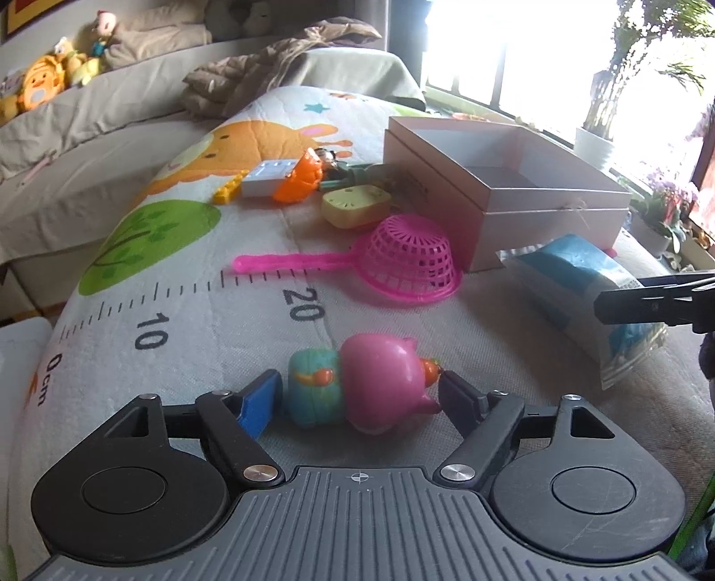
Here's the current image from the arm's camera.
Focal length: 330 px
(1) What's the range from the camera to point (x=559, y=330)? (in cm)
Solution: about 20.1 cm
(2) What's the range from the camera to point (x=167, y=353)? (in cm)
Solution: about 17.1 cm
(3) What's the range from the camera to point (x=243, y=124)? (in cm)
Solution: about 46.6 cm
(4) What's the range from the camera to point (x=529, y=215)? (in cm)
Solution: about 21.4 cm
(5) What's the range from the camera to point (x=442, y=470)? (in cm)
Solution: about 6.2 cm
